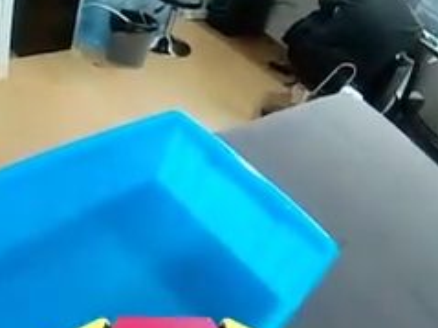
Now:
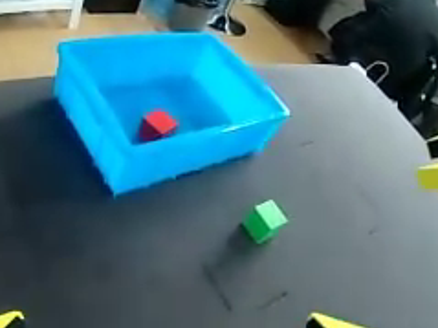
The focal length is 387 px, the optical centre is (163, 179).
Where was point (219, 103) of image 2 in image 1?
[211, 230]
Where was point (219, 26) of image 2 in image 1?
[161, 49]
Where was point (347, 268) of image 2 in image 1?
out of view
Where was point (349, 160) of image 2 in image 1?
[389, 249]
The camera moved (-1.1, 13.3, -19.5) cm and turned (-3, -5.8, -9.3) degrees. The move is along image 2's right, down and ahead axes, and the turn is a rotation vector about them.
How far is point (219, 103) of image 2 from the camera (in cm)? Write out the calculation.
Same point in image 1: (211, 230)
Lens distortion: small
Corrected for the turn = (211, 230) rotated by (3, 5.8, 9.3) degrees = (243, 221)
Disparity in y = 221 − 103 = 118 px
Pixels from centre = 221 − 179 = 42 px
Depth = (focal length × move down − pixels from centre × move ahead) ÷ disparity = (387 × 13.3 − 42 × (-19.5)) ÷ 118 = (5147.1 − (-819)) ÷ 118 = 5966.1 ÷ 118 = 50.6 cm
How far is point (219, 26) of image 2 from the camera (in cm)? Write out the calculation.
Same point in image 1: (161, 49)
Lens distortion: too large to triangulate
Depth ≈ 234.4 cm
